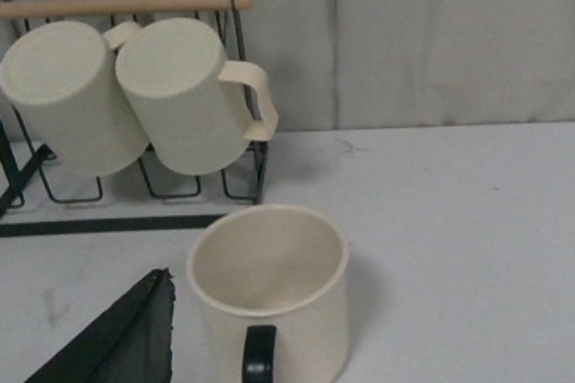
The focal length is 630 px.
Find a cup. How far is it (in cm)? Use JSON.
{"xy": [266, 269], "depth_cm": 43.1}
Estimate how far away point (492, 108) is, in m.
0.640
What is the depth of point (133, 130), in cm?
46.5
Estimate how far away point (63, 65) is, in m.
0.425
